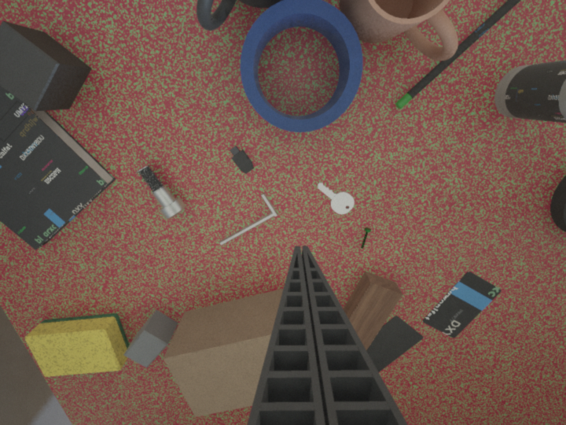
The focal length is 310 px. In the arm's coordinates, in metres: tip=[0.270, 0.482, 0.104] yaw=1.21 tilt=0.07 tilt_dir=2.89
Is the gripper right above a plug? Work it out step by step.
Plug: at (241, 160)
Where the gripper would land: (292, 173)
Gap right in the picture ≈ -0.051 m
Gap up in the picture ≈ 0.016 m
Picture right, in the arm's axes = (cos(yaw), sin(yaw)) = (cos(1.21), sin(1.21)) = (0.353, 0.936)
Picture up, in the arm's axes = (-sin(yaw), cos(yaw)) = (-0.936, 0.353)
Move = gap right × picture right + gap up × picture up = -0.051 × (0.353, 0.936) + 0.016 × (-0.936, 0.353) = (-0.033, -0.042) m
Goal = tip + move = (0.270, 0.482) + (-0.033, -0.042) = (0.237, 0.440) m
Length of the move = √((-0.033)² + (-0.042)²) = 0.053 m
Lined up (within 0.02 m)? 0.053 ≥ 0.02, so no
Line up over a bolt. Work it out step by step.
Bolt: at (366, 230)
Where the gripper would land: (292, 173)
Gap right in the picture ≈ 0.081 m
Gap up in the picture ≈ -0.062 m
Picture right, in the arm's axes = (cos(yaw), sin(yaw)) = (cos(1.21), sin(1.21)) = (0.353, 0.936)
Picture up, in the arm's axes = (-sin(yaw), cos(yaw)) = (-0.936, 0.353)
Move = gap right × picture right + gap up × picture up = 0.081 × (0.353, 0.936) + (-0.062) × (-0.936, 0.353) = (0.087, 0.054) m
Goal = tip + move = (0.270, 0.482) + (0.087, 0.054) = (0.357, 0.536) m
Length of the move = √(0.087² + 0.054²) = 0.102 m
Lined up before moving (within 0.02 m)? 0.102 ≥ 0.02, so no
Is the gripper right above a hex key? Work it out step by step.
Hex key: at (254, 223)
Where the gripper would land: (292, 173)
Gap right in the picture ≈ -0.042 m
Gap up in the picture ≈ -0.054 m
Picture right, in the arm's axes = (cos(yaw), sin(yaw)) = (cos(1.21), sin(1.21)) = (0.353, 0.936)
Picture up, in the arm's axes = (-sin(yaw), cos(yaw)) = (-0.936, 0.353)
Move = gap right × picture right + gap up × picture up = -0.042 × (0.353, 0.936) + (-0.054) × (-0.936, 0.353) = (0.036, -0.058) m
Goal = tip + move = (0.270, 0.482) + (0.036, -0.058) = (0.306, 0.424) m
Length of the move = √(0.036² + (-0.058)²) = 0.068 m
Lined up (within 0.02 m)? 0.068 ≥ 0.02, so no
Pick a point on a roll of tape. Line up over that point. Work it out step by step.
Roll of tape: at (324, 25)
Where the gripper would land: (292, 173)
Gap right in the picture ≈ 0.024 m
Gap up in the picture ≈ 0.129 m
Picture right, in the arm's axes = (cos(yaw), sin(yaw)) = (cos(1.21), sin(1.21)) = (0.353, 0.936)
Picture up, in the arm's axes = (-sin(yaw), cos(yaw)) = (-0.936, 0.353)
Move = gap right × picture right + gap up × picture up = 0.024 × (0.353, 0.936) + 0.129 × (-0.936, 0.353) = (-0.112, 0.068) m
Goal = tip + move = (0.270, 0.482) + (-0.112, 0.068) = (0.158, 0.550) m
Length of the move = √((-0.112)² + 0.068²) = 0.131 m
Lined up before moving (within 0.02 m)? 0.131 ≥ 0.02, so no
